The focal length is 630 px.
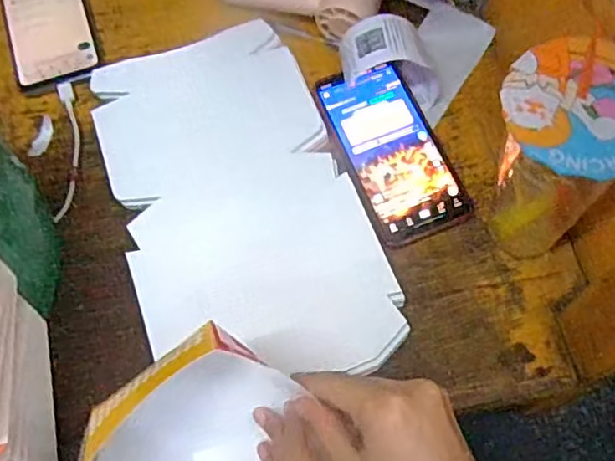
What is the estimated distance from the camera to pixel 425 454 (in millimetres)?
304

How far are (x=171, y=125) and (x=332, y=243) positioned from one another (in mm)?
177

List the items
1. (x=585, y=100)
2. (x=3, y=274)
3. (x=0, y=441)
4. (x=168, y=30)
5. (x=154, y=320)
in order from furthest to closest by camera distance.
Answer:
(x=168, y=30), (x=154, y=320), (x=3, y=274), (x=0, y=441), (x=585, y=100)

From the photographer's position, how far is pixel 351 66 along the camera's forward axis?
52.3cm

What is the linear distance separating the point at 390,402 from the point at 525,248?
0.228 meters

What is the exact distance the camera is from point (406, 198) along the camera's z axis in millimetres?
501

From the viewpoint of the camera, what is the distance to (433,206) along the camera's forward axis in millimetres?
496

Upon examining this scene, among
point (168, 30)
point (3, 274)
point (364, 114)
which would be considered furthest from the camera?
point (168, 30)

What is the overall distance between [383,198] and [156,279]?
0.186 m

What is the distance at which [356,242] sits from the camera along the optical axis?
489 mm

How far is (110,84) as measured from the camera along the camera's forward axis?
0.566m

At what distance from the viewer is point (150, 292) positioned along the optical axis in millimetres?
484

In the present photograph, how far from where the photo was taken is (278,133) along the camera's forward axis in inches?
21.03

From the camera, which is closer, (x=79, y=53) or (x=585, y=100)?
(x=585, y=100)

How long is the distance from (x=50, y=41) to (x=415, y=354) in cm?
42.2

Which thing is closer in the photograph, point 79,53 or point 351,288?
point 351,288

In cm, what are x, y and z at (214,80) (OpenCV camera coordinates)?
(-8.1, -13.3, 55.9)

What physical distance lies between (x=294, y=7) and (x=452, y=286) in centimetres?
29.2

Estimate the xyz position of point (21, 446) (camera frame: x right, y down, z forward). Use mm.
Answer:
(-173, 131, 403)

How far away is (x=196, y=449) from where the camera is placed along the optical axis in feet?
1.444

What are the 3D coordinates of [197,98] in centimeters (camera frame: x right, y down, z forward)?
(-9.6, -11.6, 55.5)

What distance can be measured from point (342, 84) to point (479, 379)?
271 mm

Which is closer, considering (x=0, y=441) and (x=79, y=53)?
(x=0, y=441)
